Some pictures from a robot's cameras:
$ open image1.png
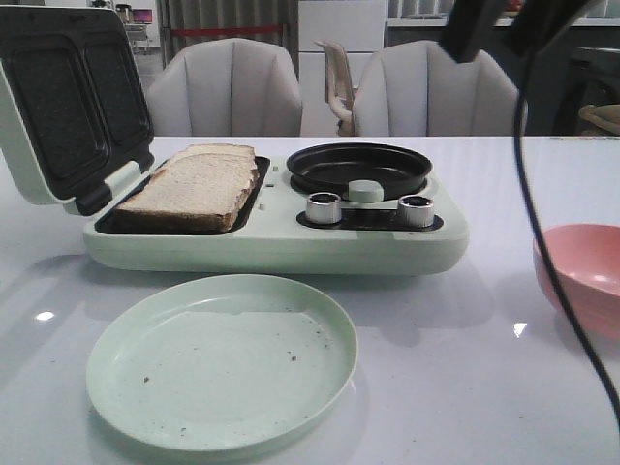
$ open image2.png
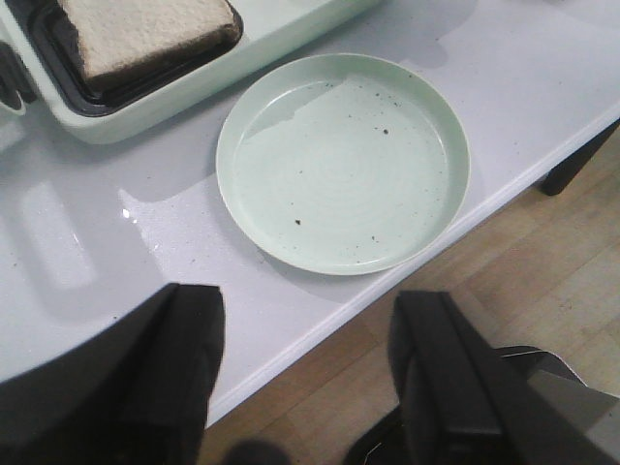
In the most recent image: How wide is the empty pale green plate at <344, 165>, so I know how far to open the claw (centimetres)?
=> 18.4
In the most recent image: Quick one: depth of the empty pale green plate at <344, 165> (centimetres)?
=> 36.3
